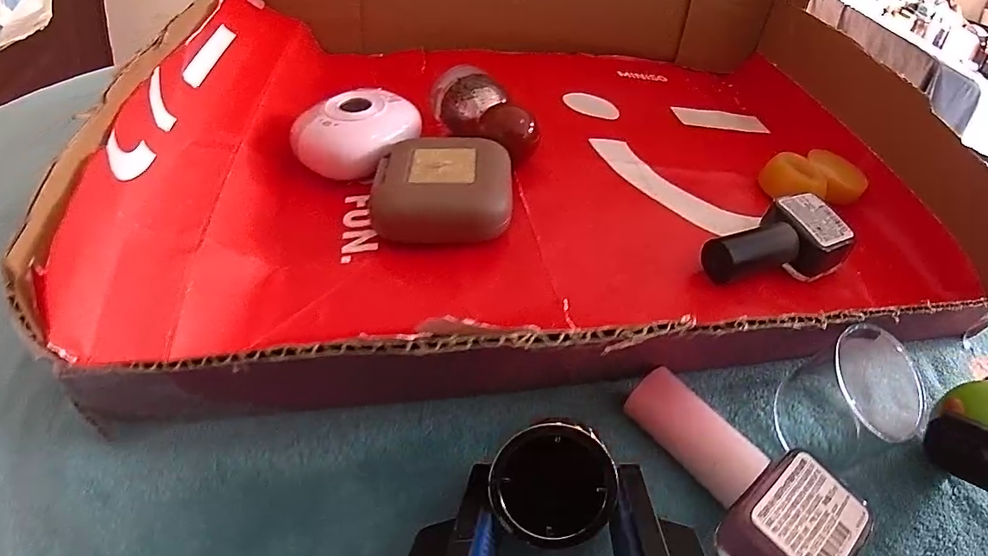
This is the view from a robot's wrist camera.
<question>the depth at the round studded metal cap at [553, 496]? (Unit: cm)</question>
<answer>It's 10.7 cm away.</answer>
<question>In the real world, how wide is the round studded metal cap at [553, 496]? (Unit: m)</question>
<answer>Maybe 0.027 m.</answer>
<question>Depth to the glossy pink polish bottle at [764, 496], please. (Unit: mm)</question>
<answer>122 mm.</answer>
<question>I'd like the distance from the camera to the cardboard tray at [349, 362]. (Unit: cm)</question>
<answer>10.3 cm from the camera.</answer>
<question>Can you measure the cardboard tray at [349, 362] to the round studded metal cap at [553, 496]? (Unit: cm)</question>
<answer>I'd say 5.0 cm.</answer>
